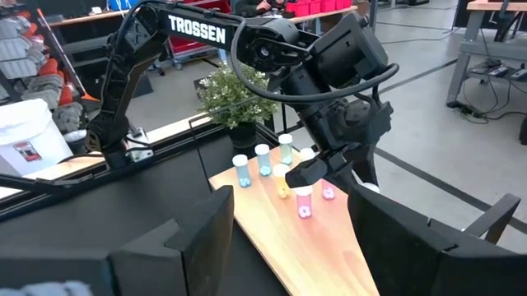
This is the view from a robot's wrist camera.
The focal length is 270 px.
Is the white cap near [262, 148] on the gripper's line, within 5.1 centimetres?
no

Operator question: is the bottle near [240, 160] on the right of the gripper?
no

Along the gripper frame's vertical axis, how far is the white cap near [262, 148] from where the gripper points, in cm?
down: 12.0 centimetres

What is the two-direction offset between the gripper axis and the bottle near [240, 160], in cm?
left: 5.4 centimetres, down: 13.3 centimetres

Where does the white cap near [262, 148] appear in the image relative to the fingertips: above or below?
above

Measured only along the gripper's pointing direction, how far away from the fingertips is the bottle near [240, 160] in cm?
34.5 centimetres

